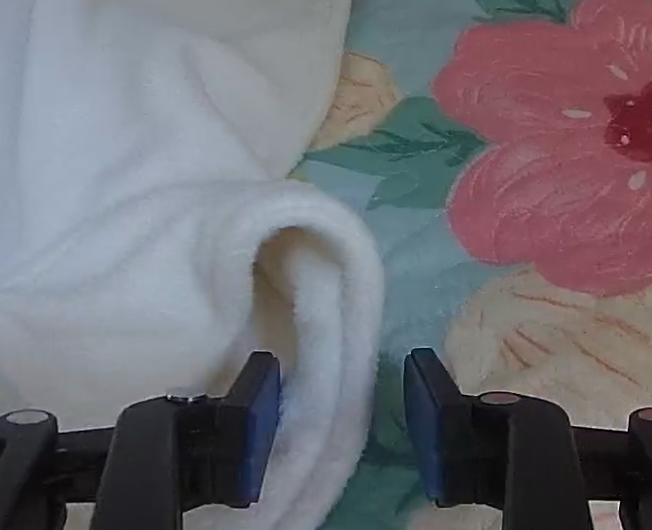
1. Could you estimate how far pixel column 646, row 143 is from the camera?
Roughly 21.9 cm
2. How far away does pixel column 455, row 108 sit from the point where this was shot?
Roughly 24.6 cm
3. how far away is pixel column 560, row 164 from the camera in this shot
Roughly 22.0 cm
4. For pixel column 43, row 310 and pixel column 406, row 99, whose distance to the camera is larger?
Pixel column 406, row 99
